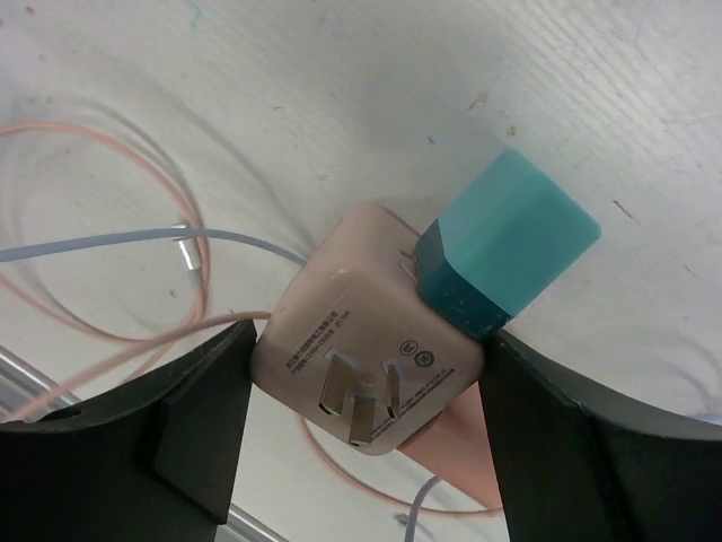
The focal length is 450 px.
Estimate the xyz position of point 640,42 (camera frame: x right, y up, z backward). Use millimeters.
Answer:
(81, 71, -132)

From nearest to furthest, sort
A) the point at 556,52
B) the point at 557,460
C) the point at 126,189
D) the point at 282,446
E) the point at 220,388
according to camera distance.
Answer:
the point at 557,460, the point at 220,388, the point at 556,52, the point at 126,189, the point at 282,446

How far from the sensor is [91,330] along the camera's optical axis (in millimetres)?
237

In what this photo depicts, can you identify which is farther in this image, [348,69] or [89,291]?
[89,291]

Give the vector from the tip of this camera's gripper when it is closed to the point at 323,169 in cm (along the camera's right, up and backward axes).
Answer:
(-1.7, 5.9, -2.1)

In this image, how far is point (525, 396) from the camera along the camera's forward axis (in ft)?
0.330

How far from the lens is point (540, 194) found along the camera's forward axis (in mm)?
112

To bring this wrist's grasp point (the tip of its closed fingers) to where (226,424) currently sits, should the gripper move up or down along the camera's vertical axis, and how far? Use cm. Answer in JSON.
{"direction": "down", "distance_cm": 2.0}

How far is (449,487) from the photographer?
0.769ft

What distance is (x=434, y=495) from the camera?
239mm

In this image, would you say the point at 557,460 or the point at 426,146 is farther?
the point at 426,146

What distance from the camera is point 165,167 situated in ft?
0.602

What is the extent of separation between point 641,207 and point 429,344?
92 millimetres

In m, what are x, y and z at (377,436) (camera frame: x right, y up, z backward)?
(0.002, -0.050, -0.141)

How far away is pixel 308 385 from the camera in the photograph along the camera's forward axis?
13.5 centimetres

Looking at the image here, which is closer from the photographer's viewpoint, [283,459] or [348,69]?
[348,69]

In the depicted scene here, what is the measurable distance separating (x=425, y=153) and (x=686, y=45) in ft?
0.272

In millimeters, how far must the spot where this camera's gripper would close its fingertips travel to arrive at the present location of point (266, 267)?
67

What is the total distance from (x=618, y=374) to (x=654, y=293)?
0.039 m

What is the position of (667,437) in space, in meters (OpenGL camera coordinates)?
(0.036, -0.019, -0.053)

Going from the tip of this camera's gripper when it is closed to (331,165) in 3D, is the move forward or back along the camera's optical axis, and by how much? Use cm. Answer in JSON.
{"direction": "forward", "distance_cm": 1.9}

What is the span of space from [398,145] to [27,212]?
7.15 inches

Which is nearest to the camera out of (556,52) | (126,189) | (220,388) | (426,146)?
(220,388)

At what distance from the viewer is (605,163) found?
14.9 cm

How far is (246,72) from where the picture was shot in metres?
0.159

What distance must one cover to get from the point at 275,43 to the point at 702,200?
6.10 inches

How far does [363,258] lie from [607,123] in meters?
0.093
